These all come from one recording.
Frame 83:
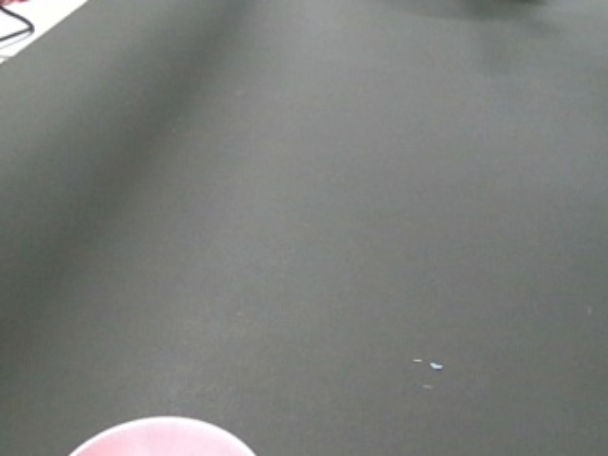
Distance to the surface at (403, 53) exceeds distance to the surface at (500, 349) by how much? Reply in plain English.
Seen from the camera, the surface at (403, 53) lies further off than the surface at (500, 349) by about 17.5 in.
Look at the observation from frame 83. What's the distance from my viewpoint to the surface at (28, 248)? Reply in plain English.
The camera sees the surface at (28, 248) at a depth of 18.8 in.
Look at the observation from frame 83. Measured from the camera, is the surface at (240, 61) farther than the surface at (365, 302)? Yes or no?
yes
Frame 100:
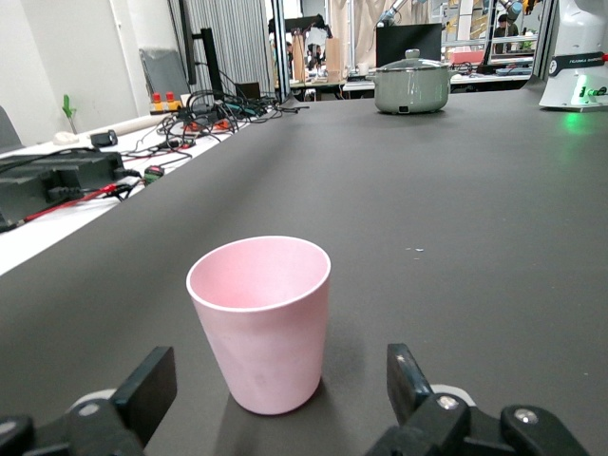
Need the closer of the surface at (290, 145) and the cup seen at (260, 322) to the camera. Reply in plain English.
Of the surface at (290, 145) and the cup seen at (260, 322), the shallower in depth is the cup seen at (260, 322).
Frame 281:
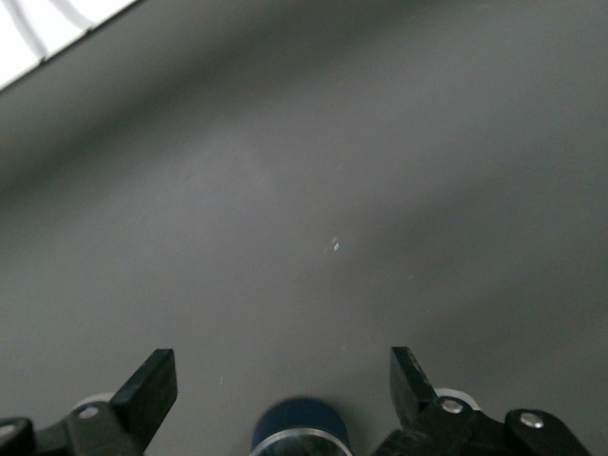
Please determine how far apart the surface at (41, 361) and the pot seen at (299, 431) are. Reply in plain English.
Taking depth into account, the surface at (41, 361) and the pot seen at (299, 431) are 16.5 in apart.
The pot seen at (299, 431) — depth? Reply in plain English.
The camera is separated from the pot seen at (299, 431) by 20.7 in.
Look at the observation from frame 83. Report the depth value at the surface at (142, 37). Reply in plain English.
The camera is separated from the surface at (142, 37) by 33.4 in.
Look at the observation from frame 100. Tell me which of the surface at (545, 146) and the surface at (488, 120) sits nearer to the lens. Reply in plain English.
Checking the surface at (545, 146) against the surface at (488, 120), the one with less depth is the surface at (545, 146).
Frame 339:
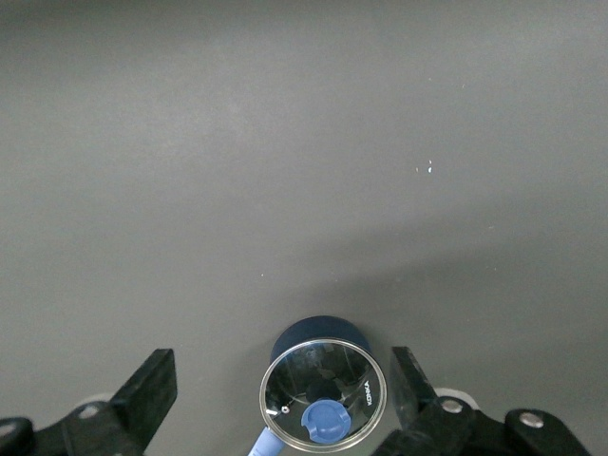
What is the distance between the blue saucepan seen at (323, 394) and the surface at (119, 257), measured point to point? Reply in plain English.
The segment joining the blue saucepan seen at (323, 394) and the surface at (119, 257) has a length of 13.7 in.
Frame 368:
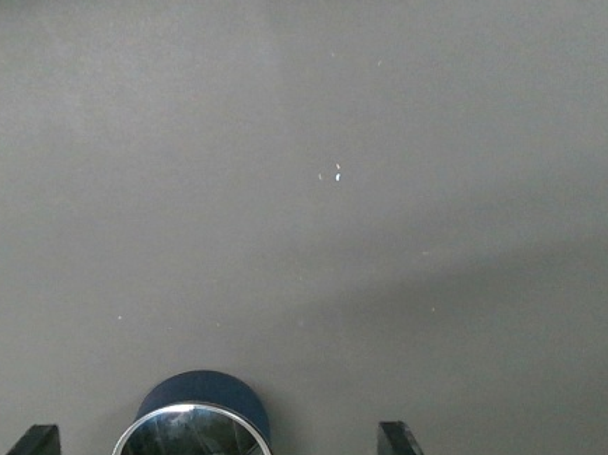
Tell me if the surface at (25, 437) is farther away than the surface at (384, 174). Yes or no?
no
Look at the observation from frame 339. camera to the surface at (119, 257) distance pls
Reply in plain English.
From where the picture was taken, the surface at (119, 257) is about 21.1 in away.
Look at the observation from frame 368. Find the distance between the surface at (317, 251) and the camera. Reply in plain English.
The depth of the surface at (317, 251) is 23.3 in.
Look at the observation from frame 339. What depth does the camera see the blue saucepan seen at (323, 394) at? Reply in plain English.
The blue saucepan seen at (323, 394) appears at a camera distance of 18.8 in.
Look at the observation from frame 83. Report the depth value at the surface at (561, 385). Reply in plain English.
The distance between the lens and the surface at (561, 385) is 15.7 in.
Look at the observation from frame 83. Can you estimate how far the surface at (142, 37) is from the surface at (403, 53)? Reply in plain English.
From the surface at (403, 53) to the surface at (142, 37) it is 12.3 in.
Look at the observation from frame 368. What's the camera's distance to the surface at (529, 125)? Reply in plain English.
The distance between the camera and the surface at (529, 125) comes out to 23.0 in.
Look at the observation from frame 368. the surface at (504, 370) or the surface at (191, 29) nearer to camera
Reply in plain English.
Between the surface at (504, 370) and the surface at (191, 29), the one closer to the camera is the surface at (191, 29).
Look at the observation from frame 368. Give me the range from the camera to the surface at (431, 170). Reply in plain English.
Seen from the camera, the surface at (431, 170) lies at a depth of 23.0 in.
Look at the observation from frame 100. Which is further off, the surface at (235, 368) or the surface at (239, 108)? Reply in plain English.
Of the surface at (235, 368) and the surface at (239, 108), the one sitting further away is the surface at (239, 108).
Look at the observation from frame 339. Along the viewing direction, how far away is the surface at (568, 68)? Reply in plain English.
Relative to the camera, the surface at (568, 68) sits at a depth of 19.7 in.
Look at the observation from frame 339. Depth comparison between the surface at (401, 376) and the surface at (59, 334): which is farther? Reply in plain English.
Between the surface at (401, 376) and the surface at (59, 334), the more distant from the lens is the surface at (59, 334).
